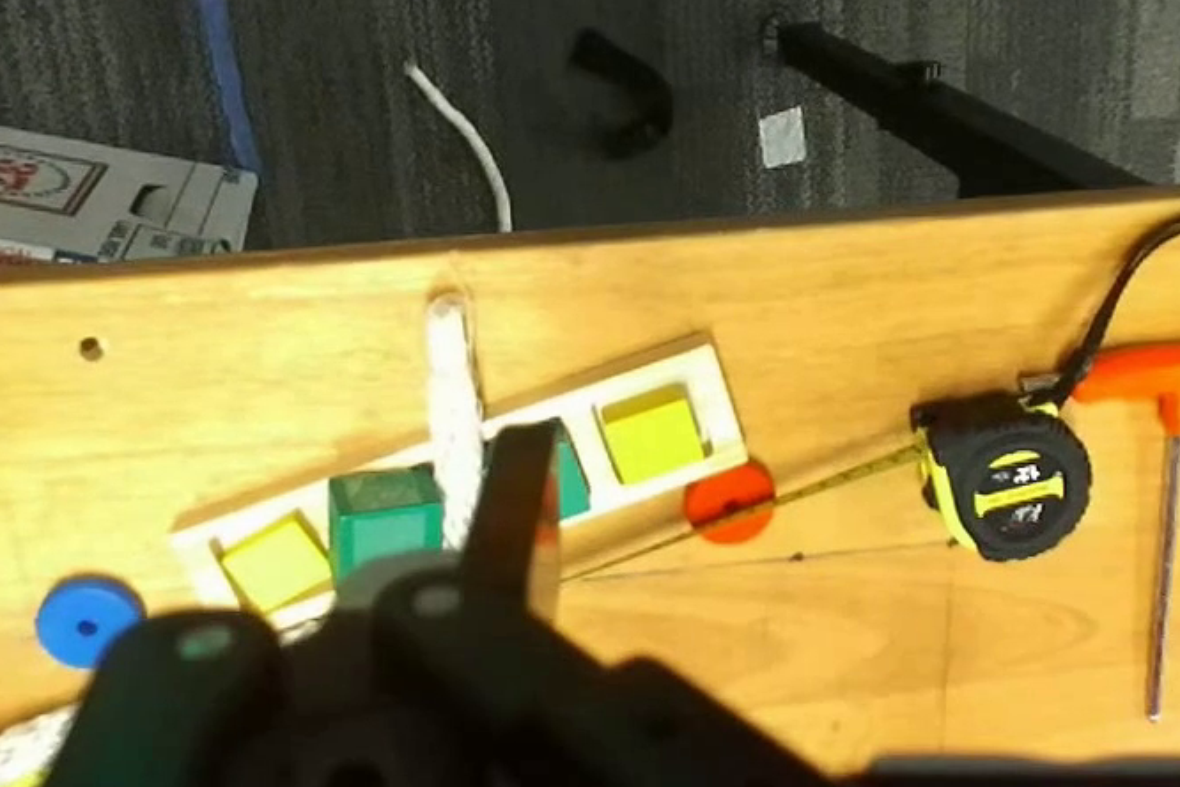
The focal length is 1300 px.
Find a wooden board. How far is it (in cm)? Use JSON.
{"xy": [886, 644], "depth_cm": 56.6}
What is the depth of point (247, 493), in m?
0.50
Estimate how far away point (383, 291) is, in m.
0.48
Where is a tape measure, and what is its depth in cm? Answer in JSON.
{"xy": [1005, 454], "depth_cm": 50.0}
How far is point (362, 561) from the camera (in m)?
0.47
